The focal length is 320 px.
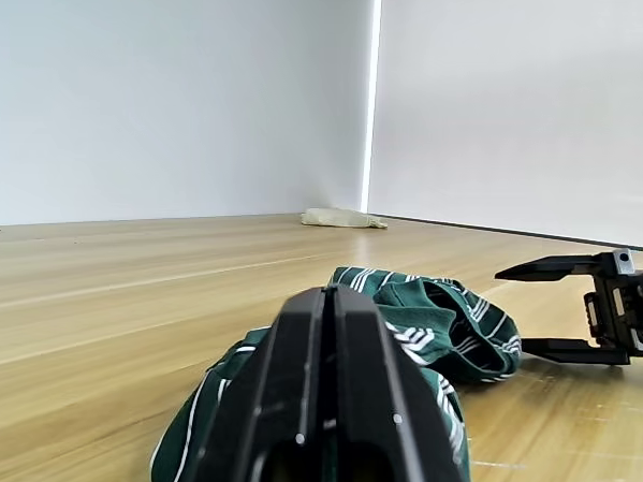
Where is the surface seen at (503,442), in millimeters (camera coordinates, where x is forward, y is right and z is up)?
(171, 99, -110)

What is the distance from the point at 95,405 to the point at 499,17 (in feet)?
3.671

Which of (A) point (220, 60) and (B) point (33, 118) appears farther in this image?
(A) point (220, 60)

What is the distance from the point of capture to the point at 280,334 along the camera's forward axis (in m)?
0.069

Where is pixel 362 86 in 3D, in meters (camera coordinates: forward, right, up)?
(1.028, 0.126, 0.475)

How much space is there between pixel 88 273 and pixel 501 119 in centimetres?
96.0

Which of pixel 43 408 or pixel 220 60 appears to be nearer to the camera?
pixel 43 408

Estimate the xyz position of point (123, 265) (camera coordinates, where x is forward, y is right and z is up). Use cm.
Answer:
(41.3, -25.1, -3.2)

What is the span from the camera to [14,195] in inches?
22.73

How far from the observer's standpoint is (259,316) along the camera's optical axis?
299 millimetres

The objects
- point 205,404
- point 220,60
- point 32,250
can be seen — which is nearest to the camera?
point 205,404

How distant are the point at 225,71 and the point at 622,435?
87.5 cm

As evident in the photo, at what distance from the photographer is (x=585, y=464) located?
158 millimetres

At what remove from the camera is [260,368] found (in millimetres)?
63

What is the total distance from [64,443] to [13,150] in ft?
2.083

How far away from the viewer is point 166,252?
48.8 centimetres

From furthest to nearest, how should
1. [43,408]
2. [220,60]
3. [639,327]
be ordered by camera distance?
[220,60], [639,327], [43,408]

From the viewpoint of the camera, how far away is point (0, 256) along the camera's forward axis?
0.430 m

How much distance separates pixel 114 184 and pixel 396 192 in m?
0.755

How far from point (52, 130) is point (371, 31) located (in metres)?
0.878

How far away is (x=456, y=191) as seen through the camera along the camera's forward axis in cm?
94.2

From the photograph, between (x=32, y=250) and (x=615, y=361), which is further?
(x=32, y=250)

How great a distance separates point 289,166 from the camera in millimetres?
925
